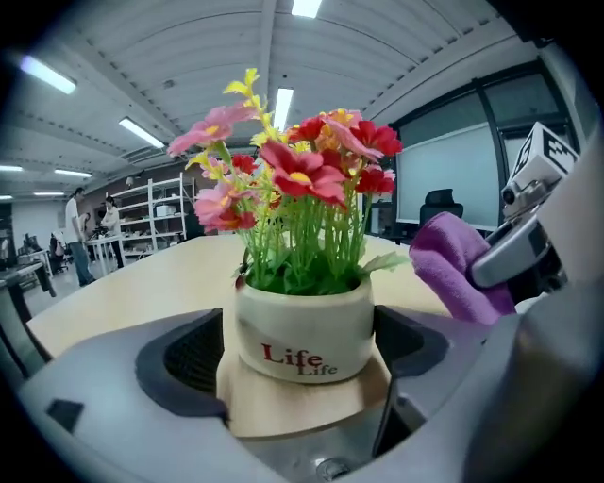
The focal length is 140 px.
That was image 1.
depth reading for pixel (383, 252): 47 cm
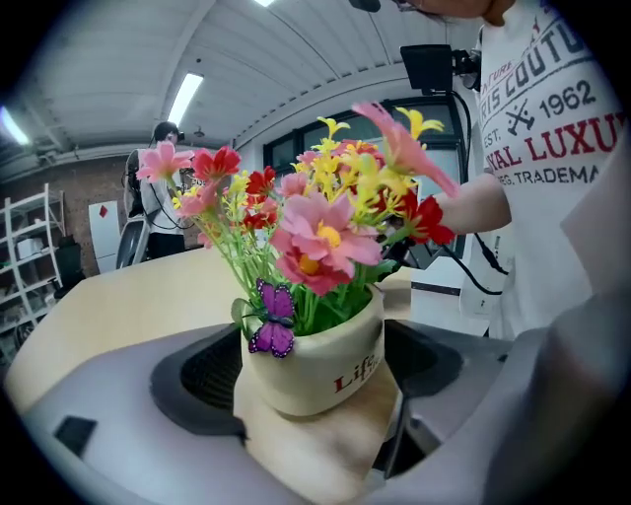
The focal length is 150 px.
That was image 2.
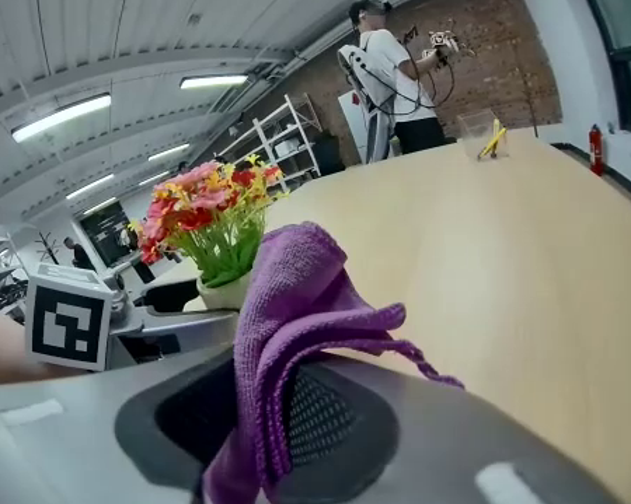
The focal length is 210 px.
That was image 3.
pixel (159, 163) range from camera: 423 cm
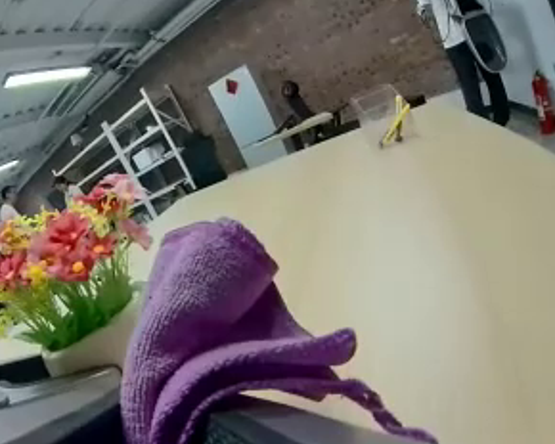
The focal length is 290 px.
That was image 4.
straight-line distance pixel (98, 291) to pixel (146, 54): 479 cm
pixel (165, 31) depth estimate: 345 cm
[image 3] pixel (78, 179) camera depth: 281 cm
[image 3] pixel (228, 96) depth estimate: 370 cm
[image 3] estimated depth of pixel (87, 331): 10 cm
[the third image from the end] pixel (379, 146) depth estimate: 186 cm
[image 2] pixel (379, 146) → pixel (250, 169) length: 279 cm
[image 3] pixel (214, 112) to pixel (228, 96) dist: 58 cm
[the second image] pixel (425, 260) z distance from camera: 20 cm
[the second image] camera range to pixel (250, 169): 304 cm
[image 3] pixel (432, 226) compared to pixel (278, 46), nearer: pixel (432, 226)
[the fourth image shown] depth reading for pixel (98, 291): 22 cm
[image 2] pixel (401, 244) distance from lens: 21 cm
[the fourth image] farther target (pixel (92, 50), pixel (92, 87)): pixel (92, 87)
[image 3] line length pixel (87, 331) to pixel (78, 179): 607 cm
